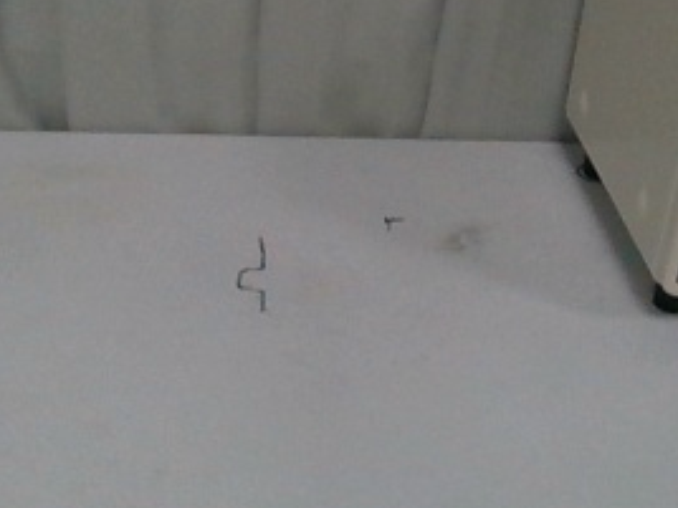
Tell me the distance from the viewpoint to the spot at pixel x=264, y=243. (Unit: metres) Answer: Maybe 0.593 metres.
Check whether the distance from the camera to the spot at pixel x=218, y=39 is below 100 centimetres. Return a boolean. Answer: true
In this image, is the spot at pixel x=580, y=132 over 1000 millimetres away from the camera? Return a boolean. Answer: false
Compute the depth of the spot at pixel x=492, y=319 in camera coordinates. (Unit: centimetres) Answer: 54.1 centimetres or so.
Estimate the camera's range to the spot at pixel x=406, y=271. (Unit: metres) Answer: Its depth is about 0.576 metres.
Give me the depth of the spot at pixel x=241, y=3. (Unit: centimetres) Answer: The depth is 62.8 centimetres.
